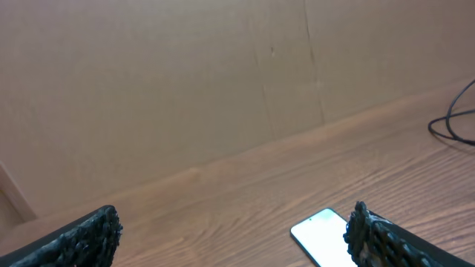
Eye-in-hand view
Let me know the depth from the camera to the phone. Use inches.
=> Depth: 13.3 inches.
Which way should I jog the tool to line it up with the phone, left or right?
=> That's right.
